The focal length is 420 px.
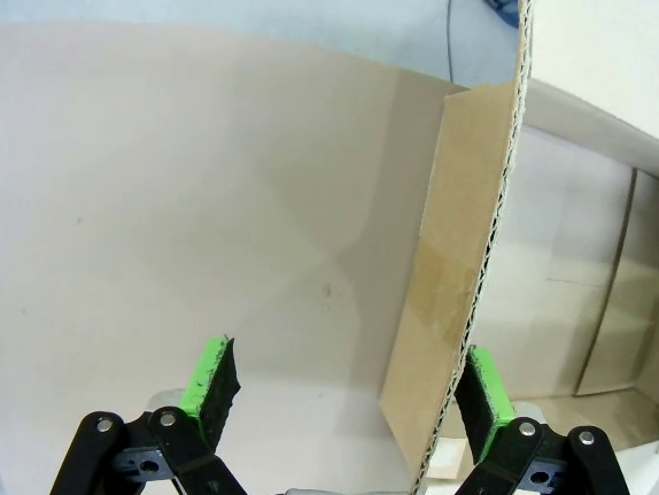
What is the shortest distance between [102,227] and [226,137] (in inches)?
4.45

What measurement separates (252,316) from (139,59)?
20.7 centimetres

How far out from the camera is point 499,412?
0.334 feet

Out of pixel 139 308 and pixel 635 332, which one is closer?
pixel 139 308

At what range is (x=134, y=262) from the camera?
0.930ft

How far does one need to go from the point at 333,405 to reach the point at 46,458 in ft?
0.963

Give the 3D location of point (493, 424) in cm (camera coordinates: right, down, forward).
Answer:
(4.4, 4.7, 9.9)

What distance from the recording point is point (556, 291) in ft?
1.117

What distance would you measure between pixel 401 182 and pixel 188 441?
25.2 cm

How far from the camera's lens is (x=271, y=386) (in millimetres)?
324

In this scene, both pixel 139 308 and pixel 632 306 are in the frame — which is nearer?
pixel 139 308

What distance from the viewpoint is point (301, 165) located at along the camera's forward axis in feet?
0.949

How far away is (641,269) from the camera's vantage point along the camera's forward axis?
0.355 meters

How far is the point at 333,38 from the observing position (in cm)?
27.3

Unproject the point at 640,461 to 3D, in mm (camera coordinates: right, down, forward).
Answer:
(309, 211, 290)

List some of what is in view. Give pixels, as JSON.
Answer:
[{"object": "thin dark cable", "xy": [449, 36]}]

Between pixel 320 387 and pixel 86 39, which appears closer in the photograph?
pixel 86 39

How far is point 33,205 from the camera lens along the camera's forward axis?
25.9cm
